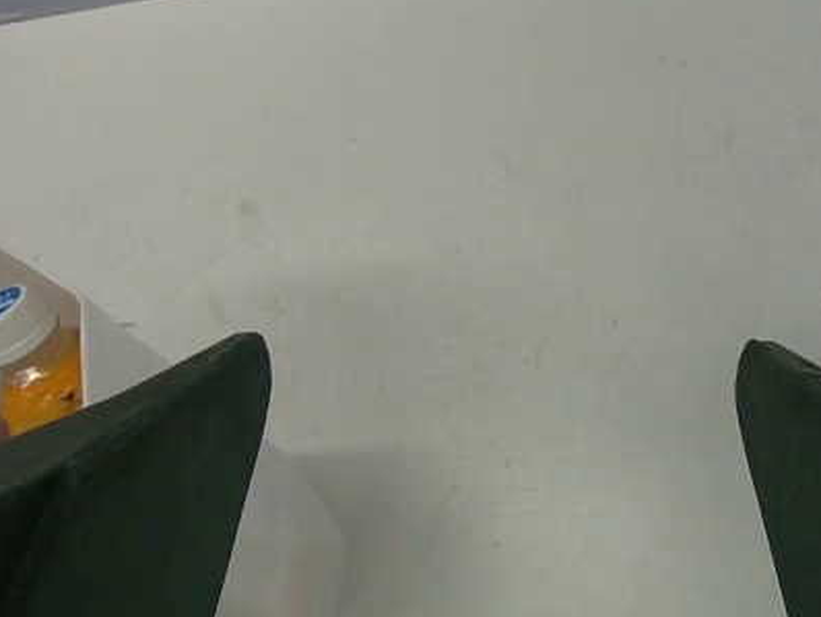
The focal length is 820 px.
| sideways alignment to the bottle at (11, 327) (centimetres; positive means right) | -19.8 |
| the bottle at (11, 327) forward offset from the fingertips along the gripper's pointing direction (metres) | 0.101 |
